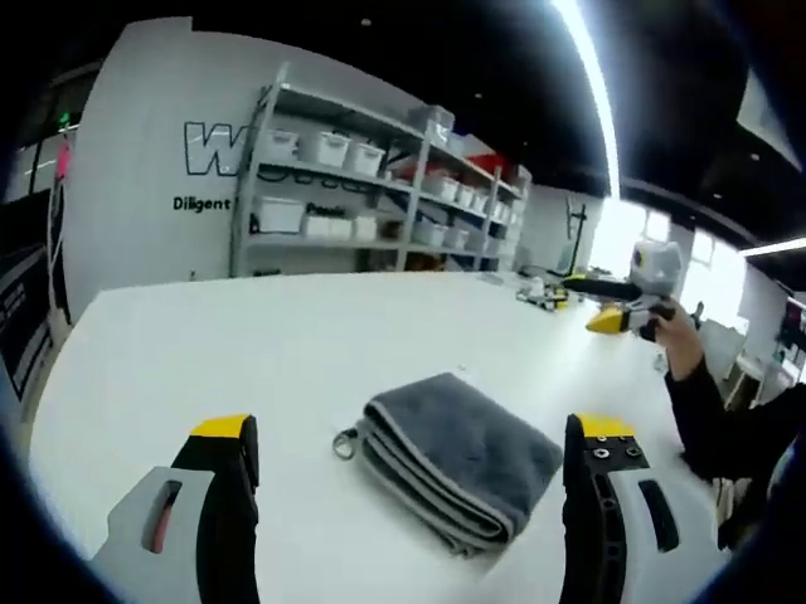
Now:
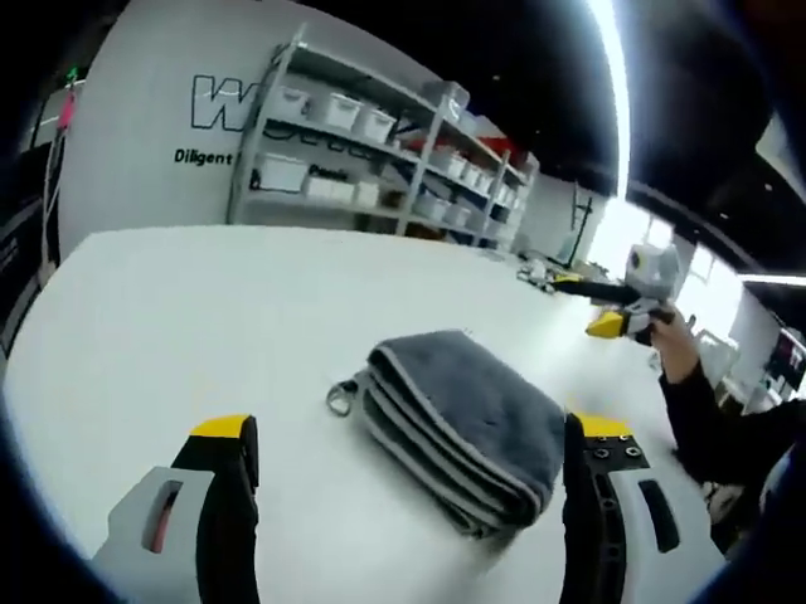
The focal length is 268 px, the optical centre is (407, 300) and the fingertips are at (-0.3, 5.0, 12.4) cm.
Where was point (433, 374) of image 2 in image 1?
[421, 420]
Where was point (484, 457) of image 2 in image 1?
[463, 490]
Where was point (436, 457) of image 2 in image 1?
[424, 491]
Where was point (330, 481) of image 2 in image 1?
[337, 514]
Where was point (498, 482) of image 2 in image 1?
[477, 511]
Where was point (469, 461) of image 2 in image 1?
[451, 494]
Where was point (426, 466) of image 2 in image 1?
[417, 499]
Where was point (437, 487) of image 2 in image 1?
[428, 516]
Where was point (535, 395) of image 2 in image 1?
[518, 426]
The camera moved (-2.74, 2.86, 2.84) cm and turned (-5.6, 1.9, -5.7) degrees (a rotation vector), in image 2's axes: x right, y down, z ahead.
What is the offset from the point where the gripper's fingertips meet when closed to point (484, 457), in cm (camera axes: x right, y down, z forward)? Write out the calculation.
In image 1: (463, 490)
Lens distortion: too large to triangulate
Estimated depth ≈ 14.9 cm
Right of the camera ≈ 5.1 cm
Down from the camera ≈ 10.4 cm
From the fingertips = (right, down, depth) − fingertips = (5.1, 10.4, 14.9) − (-0.3, 5.0, 12.4) = (5.4, 5.4, 2.5) cm
Between the fingers? no
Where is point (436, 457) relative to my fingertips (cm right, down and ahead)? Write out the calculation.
In image 1: (424, 491)
Lens distortion: too large to triangulate
Estimated depth ≈ 15.9 cm
Right of the camera ≈ 2.0 cm
Down from the camera ≈ 10.7 cm
From the fingertips = (right, down, depth) − fingertips = (2.0, 10.7, 15.9) − (-0.3, 5.0, 12.4) = (2.3, 5.7, 3.5) cm
Between the fingers? no
